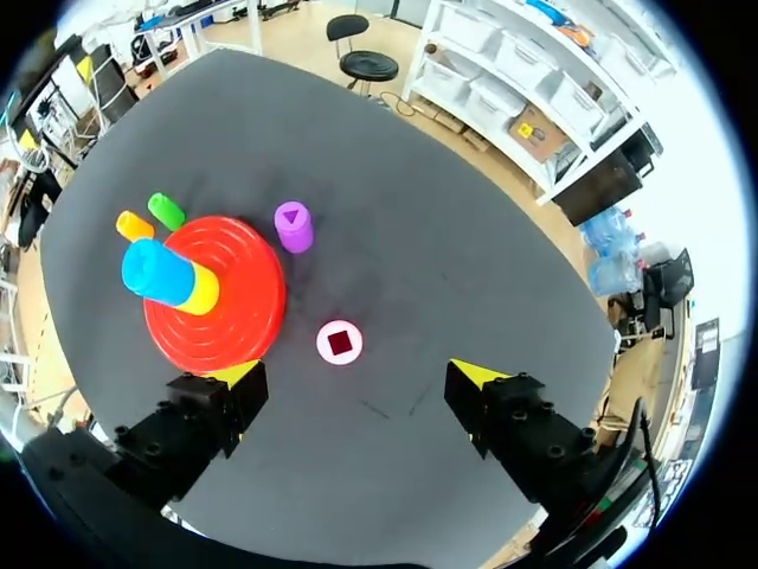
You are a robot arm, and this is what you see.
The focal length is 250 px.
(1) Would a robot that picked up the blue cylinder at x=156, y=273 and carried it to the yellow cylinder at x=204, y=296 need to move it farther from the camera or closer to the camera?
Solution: Farther.
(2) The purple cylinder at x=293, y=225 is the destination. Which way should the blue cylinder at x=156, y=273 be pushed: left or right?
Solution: Right.
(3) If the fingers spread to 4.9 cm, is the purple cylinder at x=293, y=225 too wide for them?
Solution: Nope.
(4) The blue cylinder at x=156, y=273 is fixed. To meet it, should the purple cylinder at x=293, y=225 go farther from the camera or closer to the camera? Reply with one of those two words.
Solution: Closer.
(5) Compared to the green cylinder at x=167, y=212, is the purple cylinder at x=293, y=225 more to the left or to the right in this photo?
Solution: Right.
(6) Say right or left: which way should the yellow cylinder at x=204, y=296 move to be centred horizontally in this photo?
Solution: Right.
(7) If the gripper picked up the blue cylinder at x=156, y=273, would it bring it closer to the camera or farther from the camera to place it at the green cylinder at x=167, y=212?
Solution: Farther.
